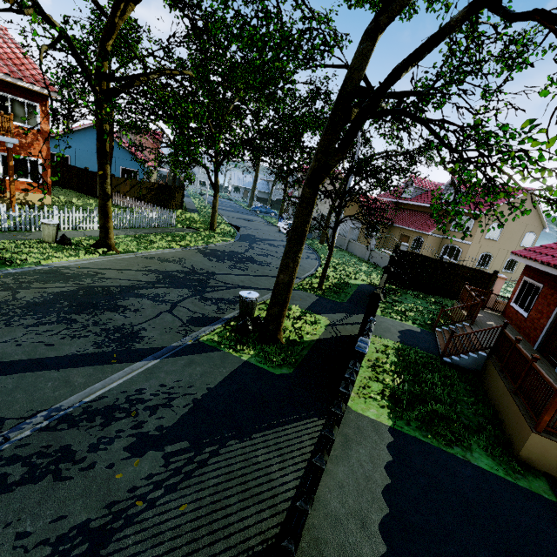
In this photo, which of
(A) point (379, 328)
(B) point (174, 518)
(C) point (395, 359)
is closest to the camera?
(B) point (174, 518)

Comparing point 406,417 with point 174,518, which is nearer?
point 174,518

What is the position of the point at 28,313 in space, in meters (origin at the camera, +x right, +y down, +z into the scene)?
(-6.50, 0.92, 7.23)

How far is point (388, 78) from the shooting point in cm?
508

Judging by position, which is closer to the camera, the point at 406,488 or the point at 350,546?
the point at 350,546

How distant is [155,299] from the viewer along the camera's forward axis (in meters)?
9.50

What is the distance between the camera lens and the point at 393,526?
13.2 feet

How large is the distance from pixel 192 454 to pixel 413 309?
12.3 metres

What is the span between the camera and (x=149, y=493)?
12.5 feet

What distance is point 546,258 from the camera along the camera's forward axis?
10.4 m

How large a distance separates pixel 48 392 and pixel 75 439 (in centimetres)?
136

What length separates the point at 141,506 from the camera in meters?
3.65

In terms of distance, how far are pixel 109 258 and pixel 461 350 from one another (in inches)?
564

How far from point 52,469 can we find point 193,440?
1.91 meters

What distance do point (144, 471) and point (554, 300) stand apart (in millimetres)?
13204

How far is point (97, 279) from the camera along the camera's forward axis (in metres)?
10.0

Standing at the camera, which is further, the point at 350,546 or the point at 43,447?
the point at 43,447

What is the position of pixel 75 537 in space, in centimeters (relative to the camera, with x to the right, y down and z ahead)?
(-236, 301, 324)

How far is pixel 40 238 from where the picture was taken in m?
12.5

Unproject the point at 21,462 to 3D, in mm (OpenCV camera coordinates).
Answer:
(-3623, 2593, 3924)

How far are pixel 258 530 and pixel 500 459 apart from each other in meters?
5.14

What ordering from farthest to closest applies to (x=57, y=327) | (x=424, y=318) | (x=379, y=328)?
(x=424, y=318) → (x=379, y=328) → (x=57, y=327)

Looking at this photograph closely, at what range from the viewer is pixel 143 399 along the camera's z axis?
5398mm
